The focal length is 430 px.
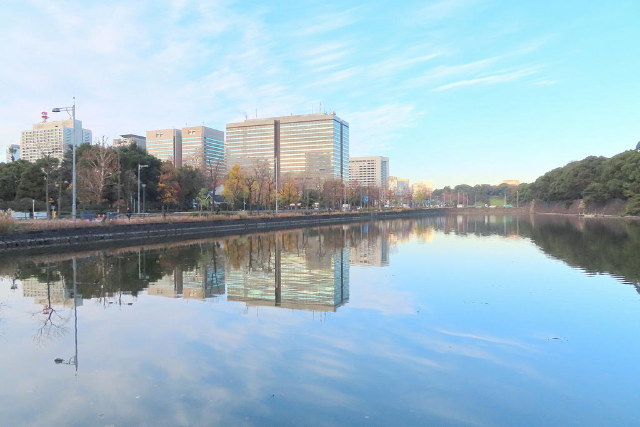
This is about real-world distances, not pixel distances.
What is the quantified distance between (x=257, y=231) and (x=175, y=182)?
22707 mm

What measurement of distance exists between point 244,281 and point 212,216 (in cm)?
2797

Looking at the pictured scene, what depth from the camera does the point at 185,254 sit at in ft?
66.7

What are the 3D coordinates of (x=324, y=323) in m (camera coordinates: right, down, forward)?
(0.09, 2.16, 8.54)

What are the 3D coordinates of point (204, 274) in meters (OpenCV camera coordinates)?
(-3.86, 2.05, 14.53)

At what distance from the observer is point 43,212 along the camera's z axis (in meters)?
40.0

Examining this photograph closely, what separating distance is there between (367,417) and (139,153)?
56.1m

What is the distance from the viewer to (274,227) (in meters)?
43.4

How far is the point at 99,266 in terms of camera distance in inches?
635

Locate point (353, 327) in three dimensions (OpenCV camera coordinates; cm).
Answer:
(64, 218, 827)

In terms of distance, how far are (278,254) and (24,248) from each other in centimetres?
1210

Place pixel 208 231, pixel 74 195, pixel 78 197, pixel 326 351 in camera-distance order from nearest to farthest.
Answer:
pixel 326 351, pixel 74 195, pixel 208 231, pixel 78 197

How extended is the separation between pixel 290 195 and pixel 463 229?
33012 millimetres

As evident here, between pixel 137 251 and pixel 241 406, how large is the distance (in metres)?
18.0

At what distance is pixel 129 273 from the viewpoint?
14.6 meters

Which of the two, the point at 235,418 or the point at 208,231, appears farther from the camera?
the point at 208,231

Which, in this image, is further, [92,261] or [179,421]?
[92,261]

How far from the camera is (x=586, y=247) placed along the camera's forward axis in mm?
22844

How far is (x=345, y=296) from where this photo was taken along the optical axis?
11.2m

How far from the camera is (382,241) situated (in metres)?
28.8

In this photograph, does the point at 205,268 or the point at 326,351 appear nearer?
the point at 326,351

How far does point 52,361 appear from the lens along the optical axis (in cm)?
650

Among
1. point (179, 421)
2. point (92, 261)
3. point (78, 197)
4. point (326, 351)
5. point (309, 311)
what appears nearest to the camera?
point (179, 421)
